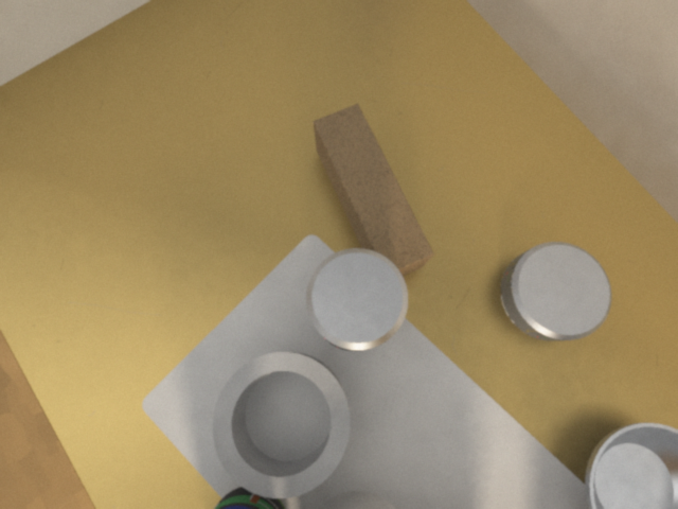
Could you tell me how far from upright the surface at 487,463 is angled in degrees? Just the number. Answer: 90
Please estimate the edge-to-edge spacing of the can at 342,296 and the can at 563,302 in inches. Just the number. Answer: 4.1
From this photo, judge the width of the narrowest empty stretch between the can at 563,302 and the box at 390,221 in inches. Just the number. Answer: 2.9
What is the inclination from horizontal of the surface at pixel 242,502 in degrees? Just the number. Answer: 90
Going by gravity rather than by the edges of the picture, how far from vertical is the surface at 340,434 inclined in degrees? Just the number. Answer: 90
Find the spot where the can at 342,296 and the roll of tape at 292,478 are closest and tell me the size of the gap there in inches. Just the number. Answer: 0.7
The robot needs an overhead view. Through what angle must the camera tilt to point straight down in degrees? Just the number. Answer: 13
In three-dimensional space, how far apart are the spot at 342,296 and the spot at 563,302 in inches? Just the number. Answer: 8.1
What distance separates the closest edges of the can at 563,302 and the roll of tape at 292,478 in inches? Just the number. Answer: 6.4
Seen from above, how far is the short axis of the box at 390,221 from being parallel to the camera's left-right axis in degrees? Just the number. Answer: 23
